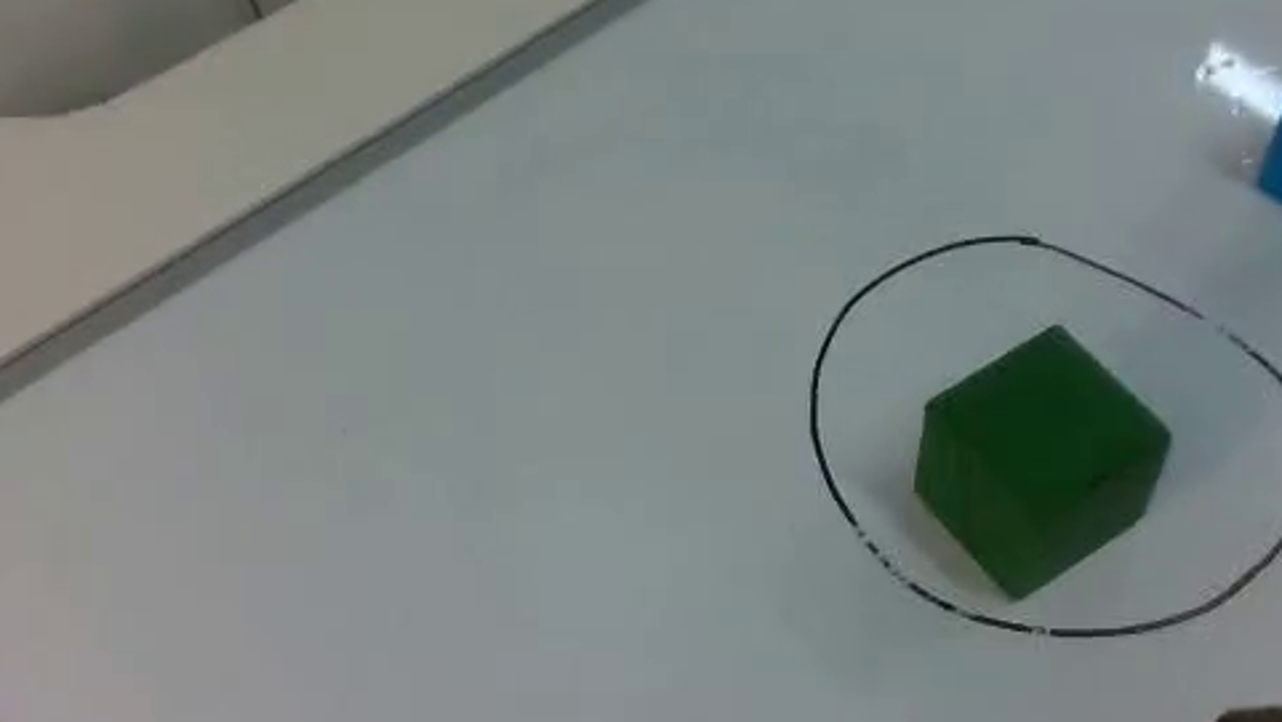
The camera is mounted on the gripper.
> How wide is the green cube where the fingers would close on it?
Somewhere near 2.7 inches.
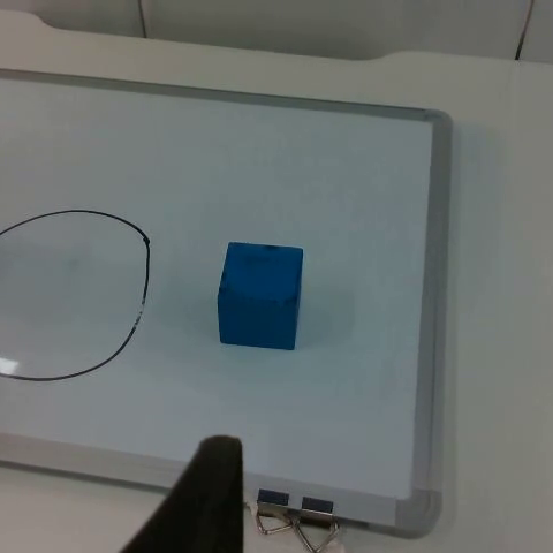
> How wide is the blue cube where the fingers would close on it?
Somewhere near 2.0 inches.
